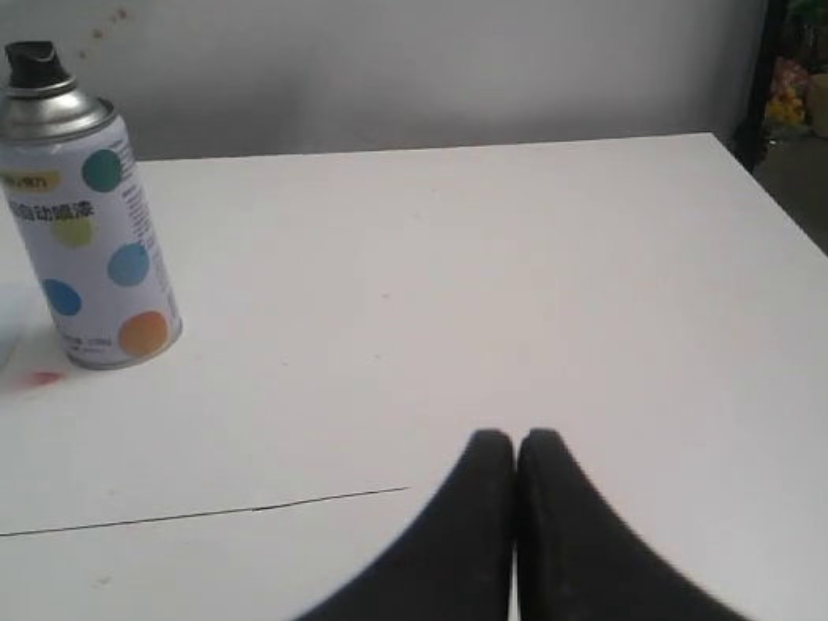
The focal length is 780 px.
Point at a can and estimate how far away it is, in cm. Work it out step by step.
Position in the image: (90, 223)
Endpoints: (30, 42), (123, 366)
Size in the image = √((123 − 30)² + (366 − 42)²) = 337 px
Real size ≈ 16.9 cm
Depth = focal length × real size / size in the image = 780 × 16.9 / 337 = 39.1 cm
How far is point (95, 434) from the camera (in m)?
0.388
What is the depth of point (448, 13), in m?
0.712
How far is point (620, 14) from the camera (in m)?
0.732
